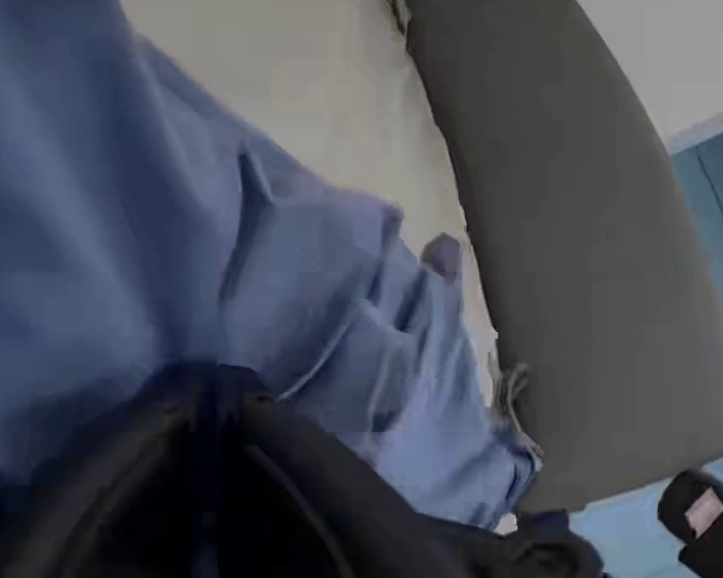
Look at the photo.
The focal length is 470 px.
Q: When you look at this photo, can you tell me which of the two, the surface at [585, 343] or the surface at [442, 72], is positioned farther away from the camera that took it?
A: the surface at [442, 72]
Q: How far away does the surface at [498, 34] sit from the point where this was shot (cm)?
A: 114.6 centimetres
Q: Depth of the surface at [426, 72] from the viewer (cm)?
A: 121.1 centimetres
